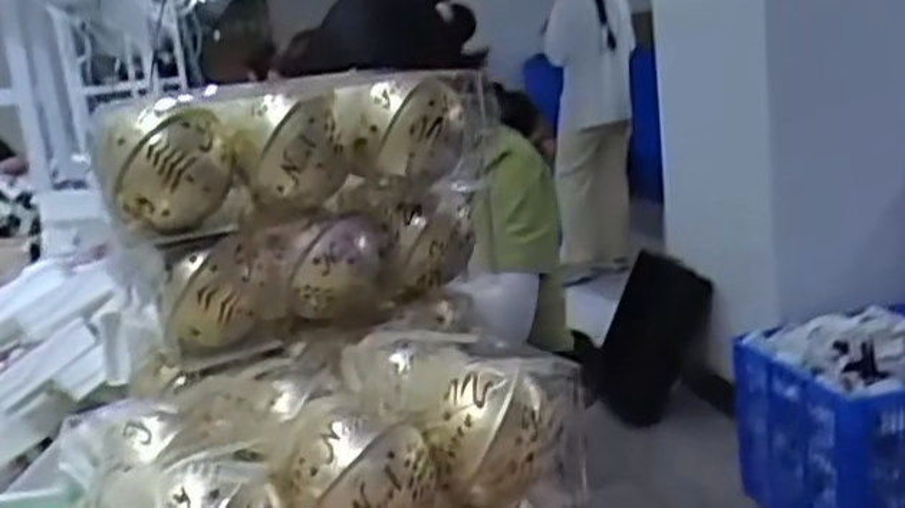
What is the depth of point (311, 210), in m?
0.40
